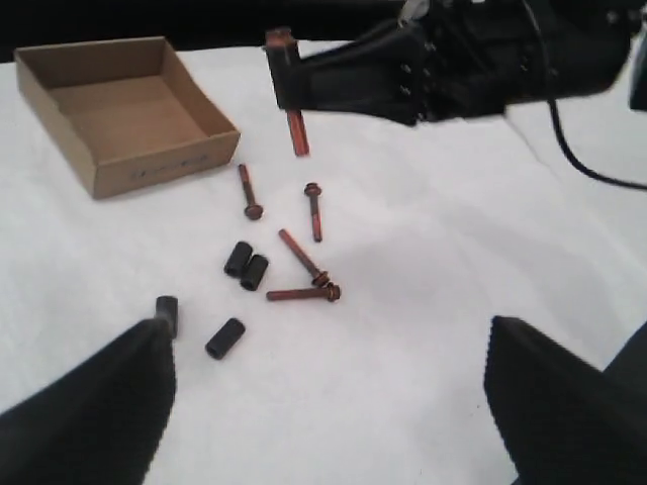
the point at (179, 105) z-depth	58 cm.
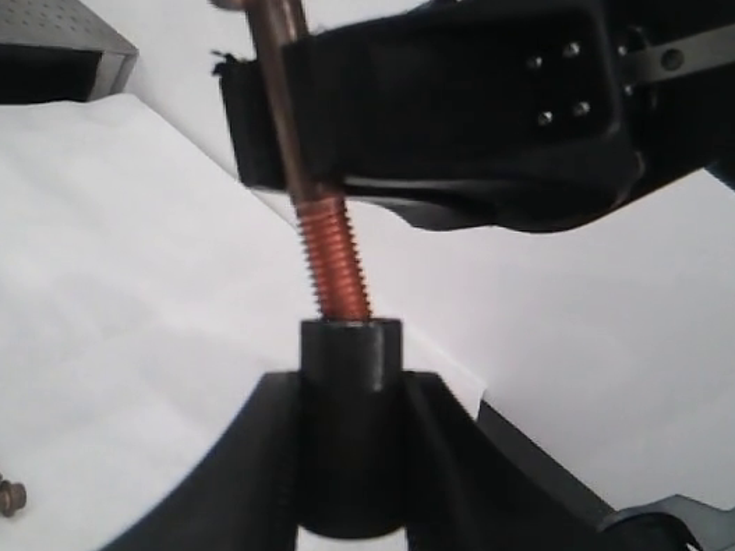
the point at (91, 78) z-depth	87 cm.
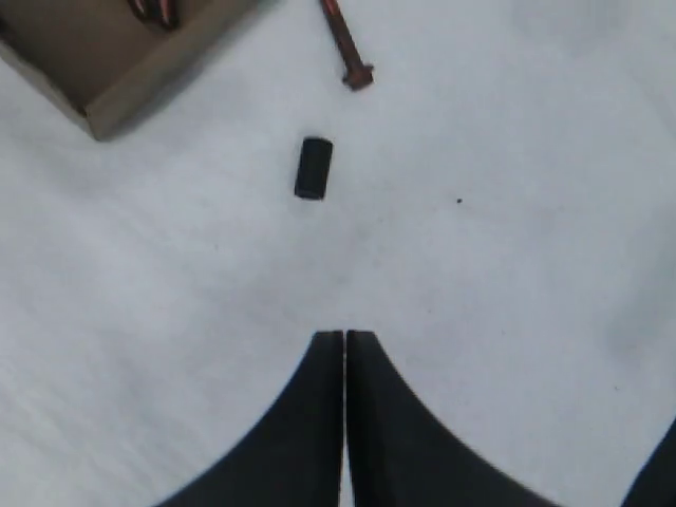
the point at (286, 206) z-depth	30 cm.
